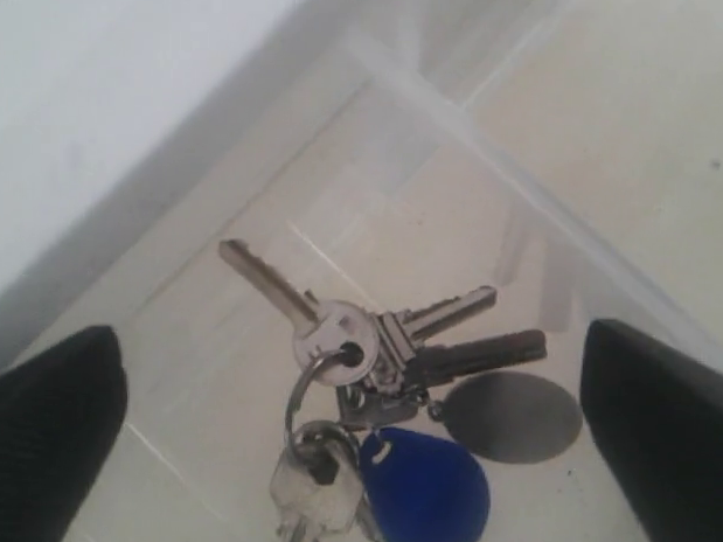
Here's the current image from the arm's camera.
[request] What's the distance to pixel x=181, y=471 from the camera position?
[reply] About 0.308 m.
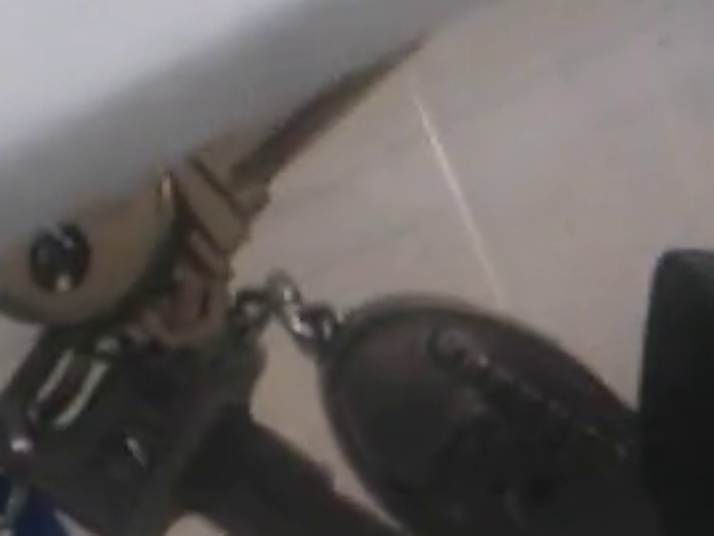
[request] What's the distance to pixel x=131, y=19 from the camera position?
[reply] About 0.074 m.
